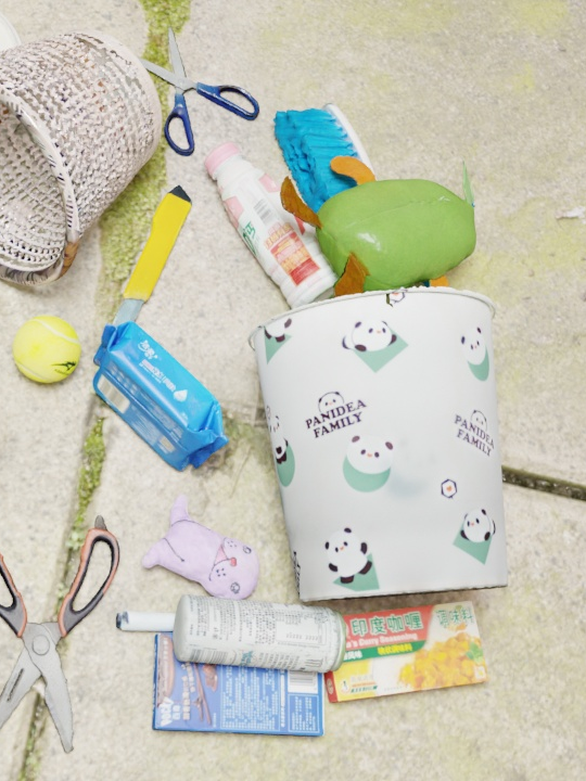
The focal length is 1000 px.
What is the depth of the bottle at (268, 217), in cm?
105.3
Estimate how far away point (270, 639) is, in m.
0.856
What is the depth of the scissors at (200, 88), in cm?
112.2
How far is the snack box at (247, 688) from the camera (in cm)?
90.8
